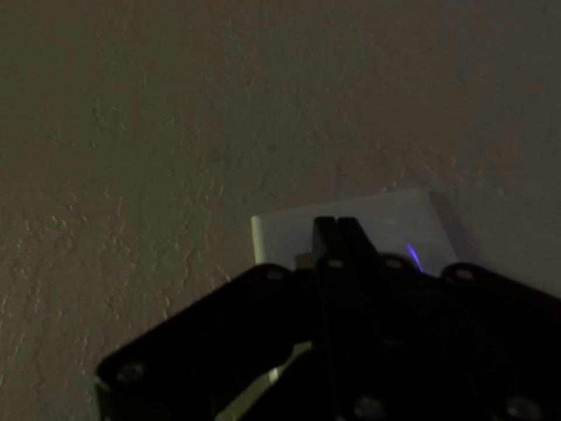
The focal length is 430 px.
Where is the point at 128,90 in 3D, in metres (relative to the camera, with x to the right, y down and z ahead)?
(-0.094, -0.074, 0.263)

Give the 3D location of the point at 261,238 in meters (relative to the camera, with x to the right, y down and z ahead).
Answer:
(-0.009, 0.012, 0.190)

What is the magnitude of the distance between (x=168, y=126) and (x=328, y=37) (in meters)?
0.116

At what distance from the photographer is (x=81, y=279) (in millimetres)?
188

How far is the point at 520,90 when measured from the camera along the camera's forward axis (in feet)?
0.752

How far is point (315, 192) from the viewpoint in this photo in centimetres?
20.3

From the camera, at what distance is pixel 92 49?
0.295 m

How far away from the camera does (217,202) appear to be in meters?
0.205

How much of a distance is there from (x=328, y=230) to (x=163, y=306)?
0.077 meters

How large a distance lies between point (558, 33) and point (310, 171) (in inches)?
6.75

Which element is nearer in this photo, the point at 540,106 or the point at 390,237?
the point at 390,237

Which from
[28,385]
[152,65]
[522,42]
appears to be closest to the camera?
[28,385]

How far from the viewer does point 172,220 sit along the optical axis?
0.661ft

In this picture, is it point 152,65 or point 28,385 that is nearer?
point 28,385

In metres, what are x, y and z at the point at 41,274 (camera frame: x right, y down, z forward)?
(-0.109, 0.029, 0.191)

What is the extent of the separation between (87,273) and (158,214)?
4.1cm

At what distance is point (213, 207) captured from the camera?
0.204 m

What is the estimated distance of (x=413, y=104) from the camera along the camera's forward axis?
231 millimetres

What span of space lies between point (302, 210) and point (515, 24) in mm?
182

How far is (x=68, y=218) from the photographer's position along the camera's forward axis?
20.8cm

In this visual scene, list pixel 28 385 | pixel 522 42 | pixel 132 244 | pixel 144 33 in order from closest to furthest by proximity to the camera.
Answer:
pixel 28 385 < pixel 132 244 < pixel 522 42 < pixel 144 33

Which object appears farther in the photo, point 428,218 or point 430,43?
point 430,43

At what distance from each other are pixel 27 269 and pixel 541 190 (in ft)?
0.766
